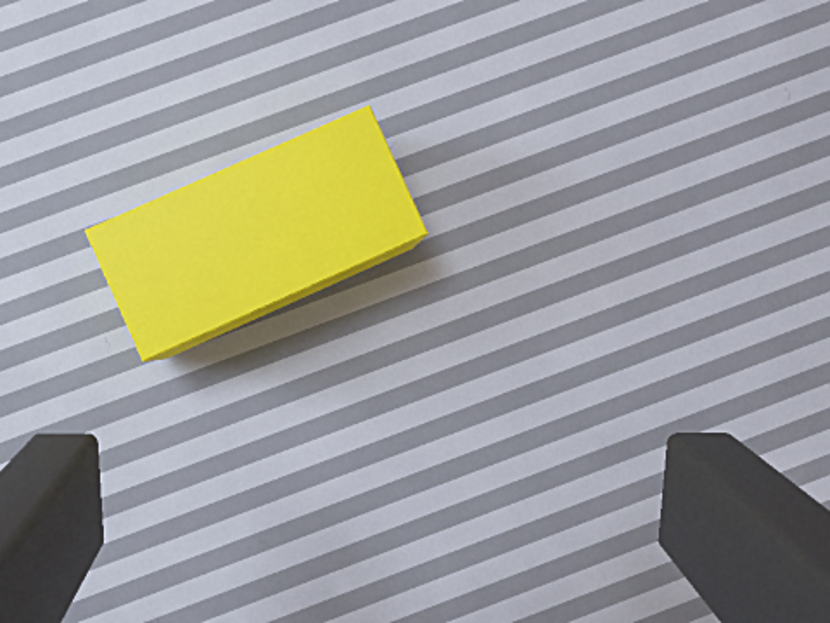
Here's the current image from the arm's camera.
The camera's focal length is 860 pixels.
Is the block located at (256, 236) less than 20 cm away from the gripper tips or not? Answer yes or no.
Yes
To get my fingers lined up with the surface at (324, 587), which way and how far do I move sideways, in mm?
12 mm to the left
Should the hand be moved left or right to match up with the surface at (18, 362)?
Left
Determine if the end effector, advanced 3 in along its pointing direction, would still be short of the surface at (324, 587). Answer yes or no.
Yes
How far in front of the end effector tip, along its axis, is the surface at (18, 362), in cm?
15.0 cm
